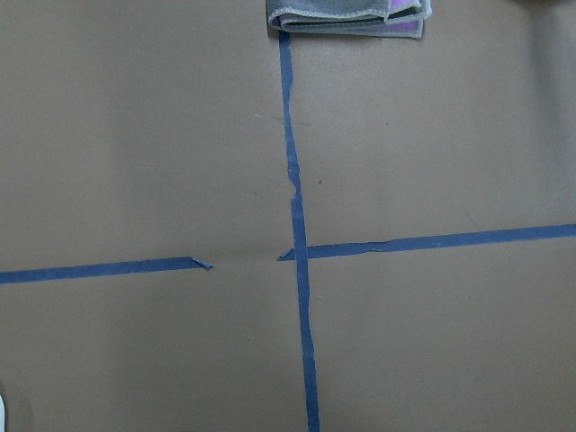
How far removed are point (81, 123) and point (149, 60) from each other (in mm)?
79

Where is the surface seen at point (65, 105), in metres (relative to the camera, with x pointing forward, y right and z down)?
(0.354, -0.191, -0.093)

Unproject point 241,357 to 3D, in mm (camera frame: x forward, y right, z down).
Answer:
(336, -38, 115)

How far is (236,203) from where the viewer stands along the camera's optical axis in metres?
0.34

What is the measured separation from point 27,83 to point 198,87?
148 mm

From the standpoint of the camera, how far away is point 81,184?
1.144ft

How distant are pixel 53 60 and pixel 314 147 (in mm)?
237

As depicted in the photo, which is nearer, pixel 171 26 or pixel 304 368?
pixel 304 368

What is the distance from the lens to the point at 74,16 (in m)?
0.36

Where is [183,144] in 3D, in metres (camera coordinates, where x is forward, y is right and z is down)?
(0.350, -0.089, -0.059)

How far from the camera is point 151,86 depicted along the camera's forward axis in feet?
1.16

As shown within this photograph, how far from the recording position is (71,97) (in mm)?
354

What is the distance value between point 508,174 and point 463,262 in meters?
0.08

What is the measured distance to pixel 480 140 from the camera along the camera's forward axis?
0.34 m

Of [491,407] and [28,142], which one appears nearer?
[491,407]

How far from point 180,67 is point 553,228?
33.7cm

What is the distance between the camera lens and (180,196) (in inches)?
13.64

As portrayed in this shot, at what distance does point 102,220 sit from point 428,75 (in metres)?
0.30

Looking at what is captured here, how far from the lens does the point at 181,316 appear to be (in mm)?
339

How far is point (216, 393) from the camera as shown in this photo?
0.33 meters
